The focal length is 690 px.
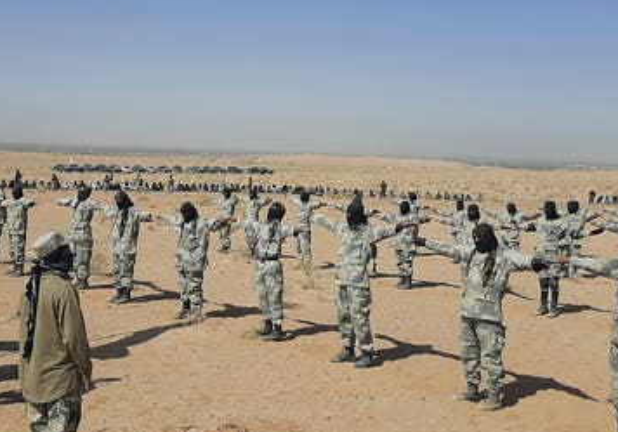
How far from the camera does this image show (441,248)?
896cm

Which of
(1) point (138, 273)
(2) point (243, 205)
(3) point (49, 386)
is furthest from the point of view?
(2) point (243, 205)

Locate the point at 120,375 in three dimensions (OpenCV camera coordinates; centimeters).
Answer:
(-260, 221, 938)

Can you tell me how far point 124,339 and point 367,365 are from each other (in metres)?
4.18

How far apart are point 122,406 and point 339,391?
2.77 metres

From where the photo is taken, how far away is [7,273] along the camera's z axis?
54.5 feet

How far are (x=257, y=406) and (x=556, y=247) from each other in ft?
29.5

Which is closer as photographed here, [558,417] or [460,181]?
[558,417]

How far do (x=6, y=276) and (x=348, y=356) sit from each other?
9.84 meters

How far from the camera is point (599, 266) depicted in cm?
724

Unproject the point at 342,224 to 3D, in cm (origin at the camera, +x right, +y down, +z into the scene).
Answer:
(51, 14, 1040)

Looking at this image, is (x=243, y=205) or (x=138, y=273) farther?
(x=243, y=205)

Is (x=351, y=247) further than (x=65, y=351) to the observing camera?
Yes

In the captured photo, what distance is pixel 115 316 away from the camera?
12.9 m

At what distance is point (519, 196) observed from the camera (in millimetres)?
52395

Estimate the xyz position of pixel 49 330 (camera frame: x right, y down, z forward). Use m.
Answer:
(-2.03, 0.90, 5.31)

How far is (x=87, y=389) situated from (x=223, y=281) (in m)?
11.6

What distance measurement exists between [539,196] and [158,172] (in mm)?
37763

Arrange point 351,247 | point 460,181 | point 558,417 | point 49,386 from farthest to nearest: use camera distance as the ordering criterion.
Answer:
1. point 460,181
2. point 351,247
3. point 558,417
4. point 49,386

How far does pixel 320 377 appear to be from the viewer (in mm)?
9559

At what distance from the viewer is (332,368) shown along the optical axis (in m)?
9.95

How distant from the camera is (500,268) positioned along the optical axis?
8038mm

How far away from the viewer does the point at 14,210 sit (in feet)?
53.2
